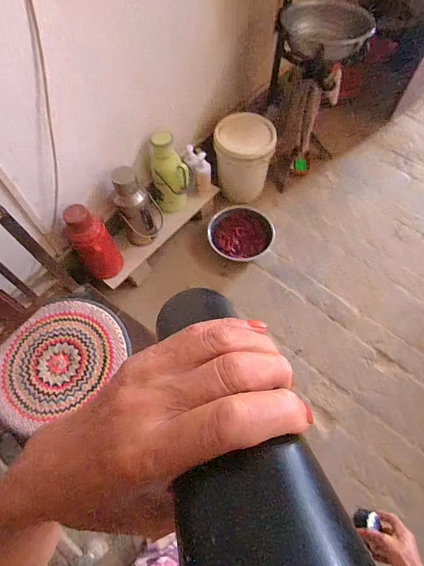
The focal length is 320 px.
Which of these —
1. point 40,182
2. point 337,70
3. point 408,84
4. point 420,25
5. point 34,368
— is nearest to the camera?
point 34,368

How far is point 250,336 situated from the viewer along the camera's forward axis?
0.165m

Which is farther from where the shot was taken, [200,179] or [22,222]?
[200,179]

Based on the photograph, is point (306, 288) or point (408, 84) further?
point (408, 84)

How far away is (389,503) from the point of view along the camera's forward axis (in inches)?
45.16

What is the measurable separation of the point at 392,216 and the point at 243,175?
3.166 feet

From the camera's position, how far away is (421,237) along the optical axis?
5.499 ft

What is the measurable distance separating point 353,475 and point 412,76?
2.128 m

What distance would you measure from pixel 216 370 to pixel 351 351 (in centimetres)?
147.9

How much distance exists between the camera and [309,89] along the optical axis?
1.422 meters

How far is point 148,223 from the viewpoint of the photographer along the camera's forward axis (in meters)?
1.469

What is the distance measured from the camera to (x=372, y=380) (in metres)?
1.395

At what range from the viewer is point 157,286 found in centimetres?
162.4

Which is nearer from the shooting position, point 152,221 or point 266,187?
point 152,221

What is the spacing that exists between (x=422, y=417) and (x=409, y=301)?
530mm

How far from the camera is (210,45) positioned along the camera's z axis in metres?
1.404

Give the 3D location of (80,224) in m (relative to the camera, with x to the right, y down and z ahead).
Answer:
(-0.520, -0.230, 1.255)

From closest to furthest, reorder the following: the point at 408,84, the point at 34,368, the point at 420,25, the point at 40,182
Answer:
the point at 34,368, the point at 40,182, the point at 420,25, the point at 408,84

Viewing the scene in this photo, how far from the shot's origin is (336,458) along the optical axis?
1.250 metres

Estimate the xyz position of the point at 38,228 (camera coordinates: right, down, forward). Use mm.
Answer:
(-642, -200, 1174)

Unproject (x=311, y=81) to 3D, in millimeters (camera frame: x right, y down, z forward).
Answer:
(445, -897, 1397)

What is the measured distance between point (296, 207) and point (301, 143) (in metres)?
0.328

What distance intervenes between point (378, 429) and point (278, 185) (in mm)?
1253
